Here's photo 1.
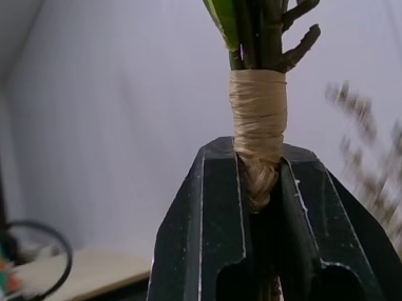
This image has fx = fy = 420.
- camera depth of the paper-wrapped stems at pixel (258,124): 8 cm
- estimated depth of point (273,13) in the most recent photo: 8 cm
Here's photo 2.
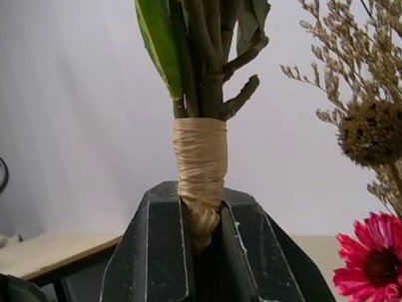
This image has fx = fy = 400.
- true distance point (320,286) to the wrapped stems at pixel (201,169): 3 cm
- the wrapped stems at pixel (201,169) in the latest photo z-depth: 8 cm
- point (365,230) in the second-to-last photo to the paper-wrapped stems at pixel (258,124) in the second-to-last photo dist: 3 cm
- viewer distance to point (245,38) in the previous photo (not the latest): 8 cm
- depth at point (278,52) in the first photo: 8 cm
